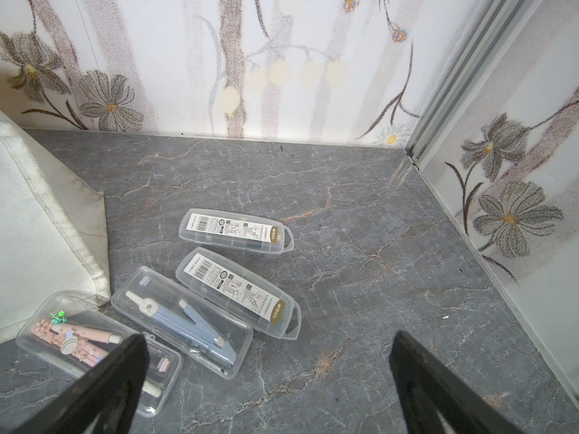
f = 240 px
> Measured only along the gripper's pointing direction, how far away from the fingertips is the blue compass at [181, 319]? Use metres. Answer in a sentence.
Projected onto the approach axis, the distance from the fingertips to the blue compass at [181, 319] comes to 0.110 m.
> Looking down the gripper's axis, how far ahead of the tips is the pink compass at [89, 333]? Use metres. Answer in a sentence.
Along the tool axis, the pink compass at [89, 333] sits beyond the tool tip by 0.088 m.
> Does the pink compass at [89, 333] lie on the left-hand or right-hand side of the gripper? Answer in a sentence.
Compared with the jaws, the pink compass at [89, 333] is off to the left.
> to reach the blue compass at [181, 319] do the jaws go right? Write 1 for yes and 0 for no.
0
